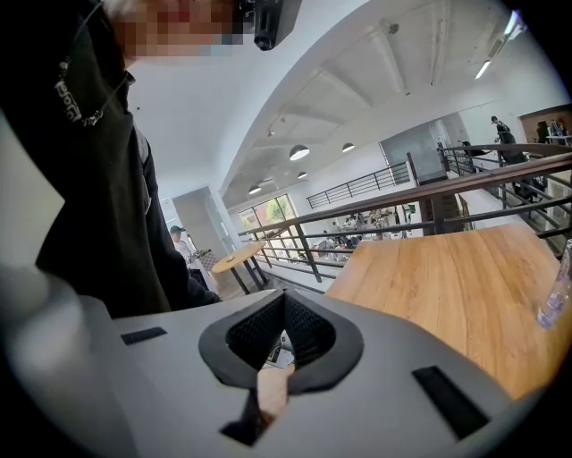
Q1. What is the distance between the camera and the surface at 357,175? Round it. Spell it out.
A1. five hundred eighty-six centimetres

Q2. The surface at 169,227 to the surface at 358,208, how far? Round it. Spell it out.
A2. three hundred twenty-two centimetres

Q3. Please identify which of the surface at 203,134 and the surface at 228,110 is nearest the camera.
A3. the surface at 228,110

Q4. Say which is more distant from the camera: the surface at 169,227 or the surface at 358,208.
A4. the surface at 169,227

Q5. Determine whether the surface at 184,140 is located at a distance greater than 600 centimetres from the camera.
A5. nope

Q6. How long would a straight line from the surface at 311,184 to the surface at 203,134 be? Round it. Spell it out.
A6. six hundred forty-four centimetres

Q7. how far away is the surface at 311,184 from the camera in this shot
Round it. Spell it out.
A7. seven hundred ninety-three centimetres

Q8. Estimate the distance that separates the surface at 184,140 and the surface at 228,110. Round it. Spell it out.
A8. one hundred seventy-two centimetres

